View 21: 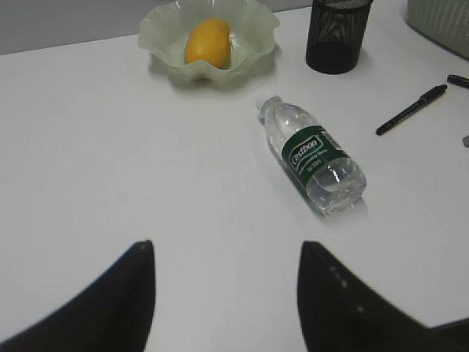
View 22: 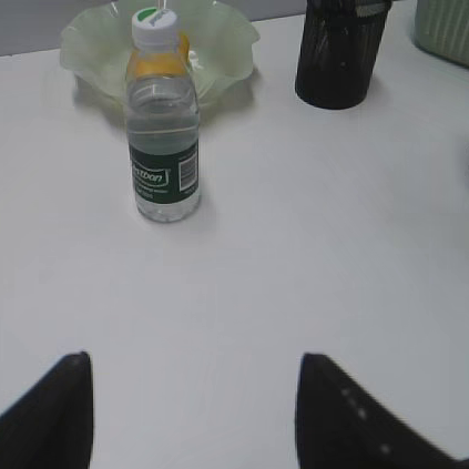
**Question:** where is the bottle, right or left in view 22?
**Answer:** left

